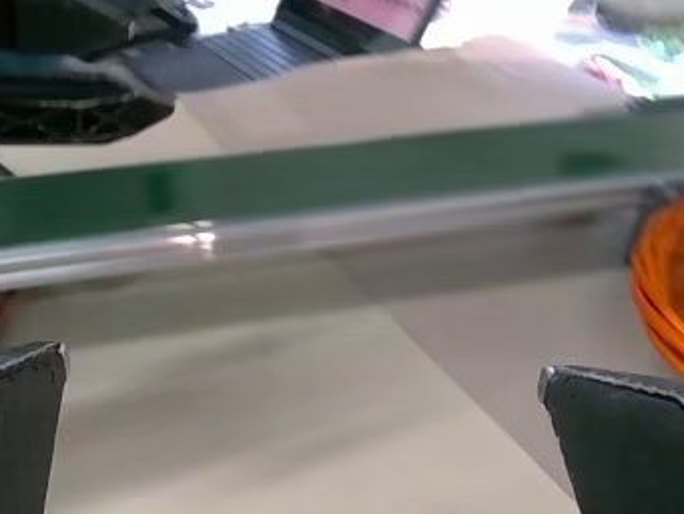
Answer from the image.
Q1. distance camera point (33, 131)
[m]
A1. It's about 0.326 meters away.

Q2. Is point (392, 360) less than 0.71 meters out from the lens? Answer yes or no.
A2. yes

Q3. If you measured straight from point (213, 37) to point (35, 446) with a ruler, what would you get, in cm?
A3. Best guess: 110.9 centimeters.

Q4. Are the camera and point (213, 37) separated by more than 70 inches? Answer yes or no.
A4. no

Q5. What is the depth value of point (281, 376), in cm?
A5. It's about 43.9 centimeters away.

